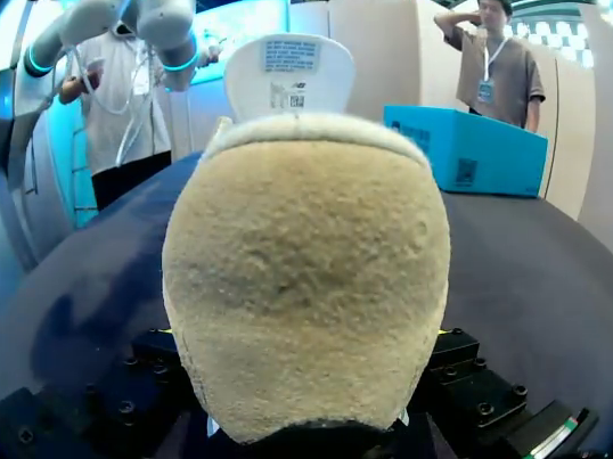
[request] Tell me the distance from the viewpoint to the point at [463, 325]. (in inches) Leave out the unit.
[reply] 5.1
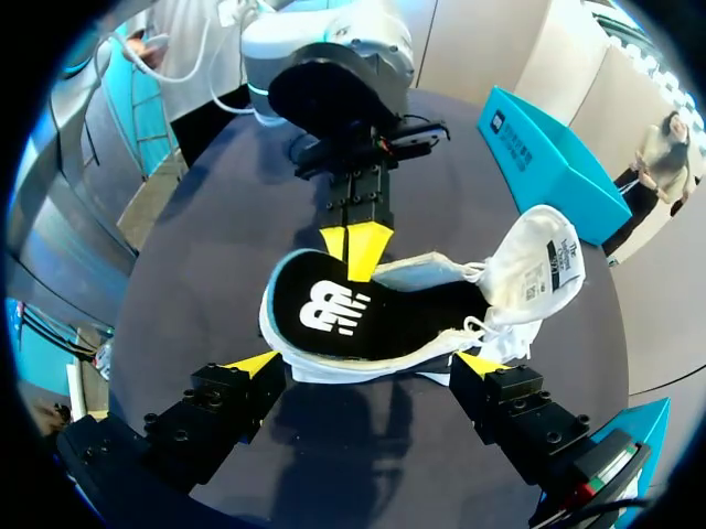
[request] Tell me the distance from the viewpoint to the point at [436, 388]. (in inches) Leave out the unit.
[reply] 8.4
